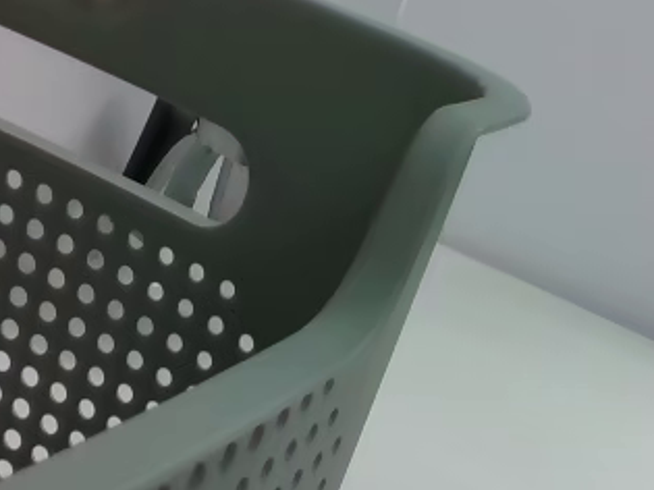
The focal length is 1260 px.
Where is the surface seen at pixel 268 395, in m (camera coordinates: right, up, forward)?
(-0.008, -0.022, 0.182)

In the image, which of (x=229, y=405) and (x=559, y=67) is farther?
(x=559, y=67)

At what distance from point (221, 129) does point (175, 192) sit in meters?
0.27

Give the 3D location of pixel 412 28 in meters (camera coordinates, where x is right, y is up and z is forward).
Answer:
(0.055, 0.141, 0.833)

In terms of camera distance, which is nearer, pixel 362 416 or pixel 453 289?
pixel 362 416

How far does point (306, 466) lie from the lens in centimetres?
23.8

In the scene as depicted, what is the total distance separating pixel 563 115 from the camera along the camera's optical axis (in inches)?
31.78

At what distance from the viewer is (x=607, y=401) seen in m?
0.66

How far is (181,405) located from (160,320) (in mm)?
166

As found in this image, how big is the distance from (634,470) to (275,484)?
400 mm

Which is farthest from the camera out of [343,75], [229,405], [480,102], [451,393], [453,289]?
[453,289]

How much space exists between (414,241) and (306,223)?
94 millimetres

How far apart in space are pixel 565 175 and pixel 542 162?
0.055ft

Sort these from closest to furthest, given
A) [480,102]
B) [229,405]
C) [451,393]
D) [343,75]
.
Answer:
[229,405] → [480,102] → [343,75] → [451,393]

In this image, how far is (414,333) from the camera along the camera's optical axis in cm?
67.0

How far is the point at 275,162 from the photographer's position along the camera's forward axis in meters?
0.31

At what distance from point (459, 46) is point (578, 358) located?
228mm

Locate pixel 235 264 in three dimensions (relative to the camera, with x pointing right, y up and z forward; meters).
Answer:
(-0.023, -0.005, 0.320)

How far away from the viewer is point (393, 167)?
0.29 meters

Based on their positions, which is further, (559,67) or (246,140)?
(559,67)

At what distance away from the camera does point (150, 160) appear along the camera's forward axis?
0.60 meters

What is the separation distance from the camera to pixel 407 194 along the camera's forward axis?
216mm

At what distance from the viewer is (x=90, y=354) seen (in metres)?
0.34
